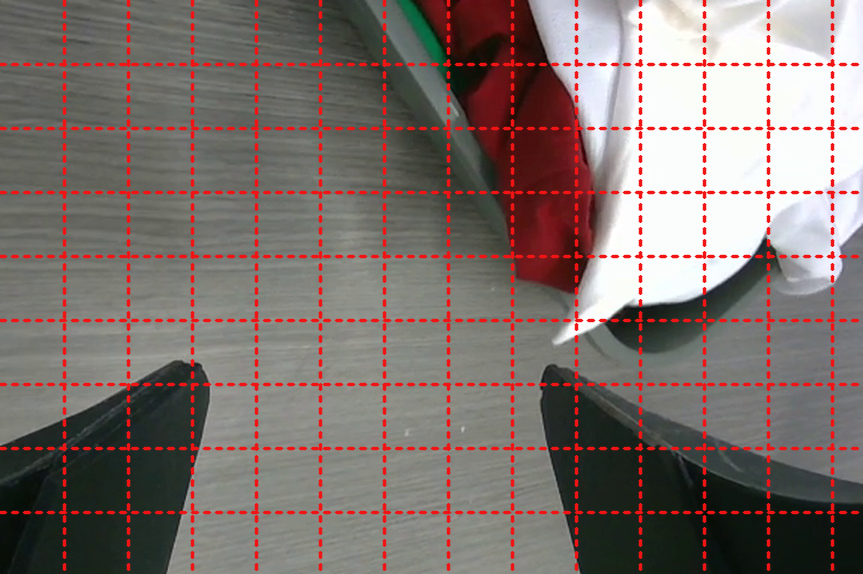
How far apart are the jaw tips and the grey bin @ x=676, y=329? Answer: 19.5 cm in a straight line.
